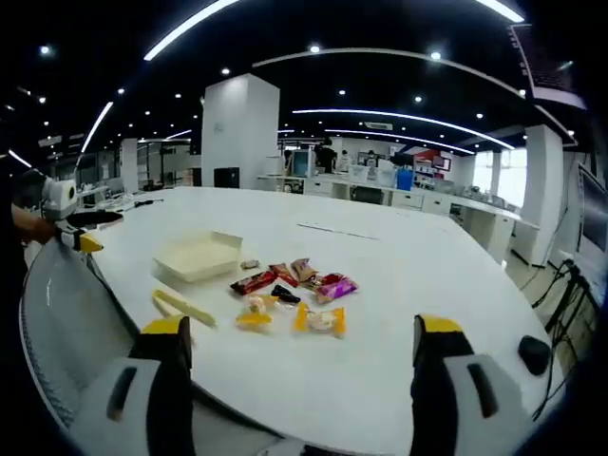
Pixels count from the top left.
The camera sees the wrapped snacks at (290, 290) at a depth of 0.34 m.
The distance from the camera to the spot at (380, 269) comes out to 0.42 m.
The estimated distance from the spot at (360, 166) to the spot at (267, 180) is 1.77 m.
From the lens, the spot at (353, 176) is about 2.43 m away.
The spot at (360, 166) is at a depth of 2.35 m.
